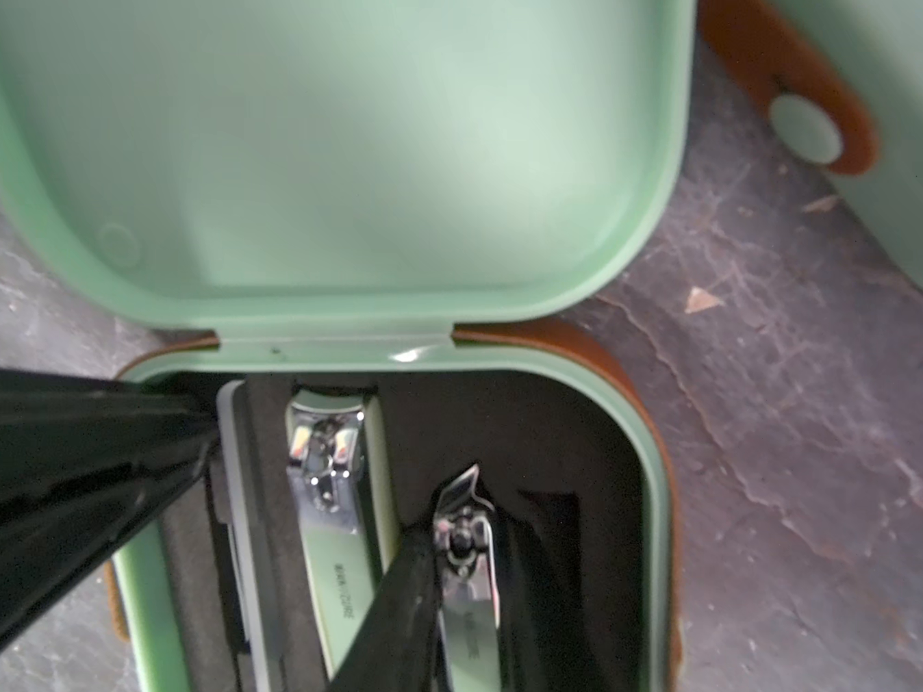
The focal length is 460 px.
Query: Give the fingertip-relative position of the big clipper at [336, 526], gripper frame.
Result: Left 0.027 meters; up 0.012 meters; back 0.002 meters.
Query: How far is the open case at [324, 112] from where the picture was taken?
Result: 0.070 meters.
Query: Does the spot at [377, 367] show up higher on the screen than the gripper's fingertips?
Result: Yes.
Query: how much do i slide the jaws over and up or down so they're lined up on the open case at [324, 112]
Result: Left 0.023 meters; up 0.080 meters.
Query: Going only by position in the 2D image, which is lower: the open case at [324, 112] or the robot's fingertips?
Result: The robot's fingertips.
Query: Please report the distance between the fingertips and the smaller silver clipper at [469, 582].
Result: 0.007 meters.
